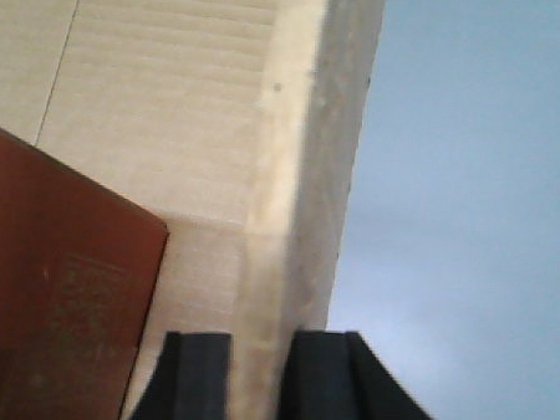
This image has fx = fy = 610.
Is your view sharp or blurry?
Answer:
It is rather blurry, especially along the edge in the middle, which is close to the camera.
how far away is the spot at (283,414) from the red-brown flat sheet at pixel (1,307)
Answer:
0.123m
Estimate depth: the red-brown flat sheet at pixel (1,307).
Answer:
0.185m
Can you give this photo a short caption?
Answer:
Close-up of a cardboard edge
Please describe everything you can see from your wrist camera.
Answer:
A pale tan cardboard edge runs up the middle of the view, with a ridged cardboard surface to its left and a smooth blue-grey surface to its right. A red-brown object with a sharp corner comes in from the left side. The dark tips of my gripper show at the bottom.
